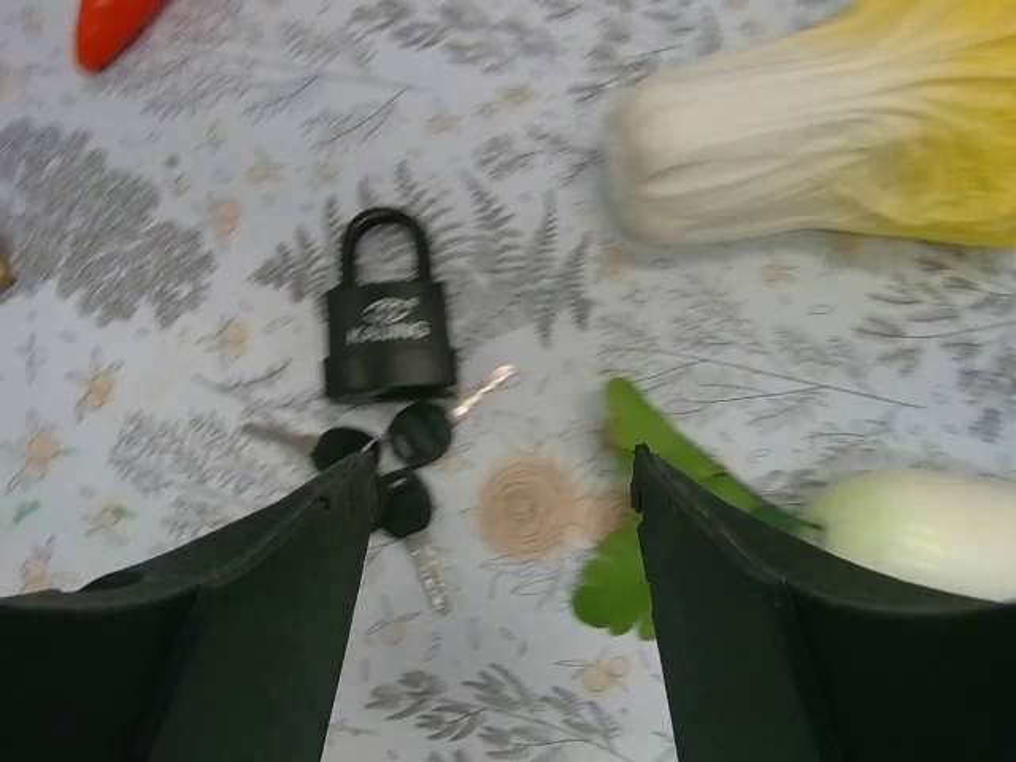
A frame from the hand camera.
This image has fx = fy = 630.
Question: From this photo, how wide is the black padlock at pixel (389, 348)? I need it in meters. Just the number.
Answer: 0.049

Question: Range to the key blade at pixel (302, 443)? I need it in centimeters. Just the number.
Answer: 27.5

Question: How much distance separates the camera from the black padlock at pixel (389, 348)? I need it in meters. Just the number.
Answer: 0.256

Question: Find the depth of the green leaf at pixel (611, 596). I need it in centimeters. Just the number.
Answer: 26.5

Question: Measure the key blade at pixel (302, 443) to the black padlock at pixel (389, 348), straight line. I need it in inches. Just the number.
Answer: 2.4

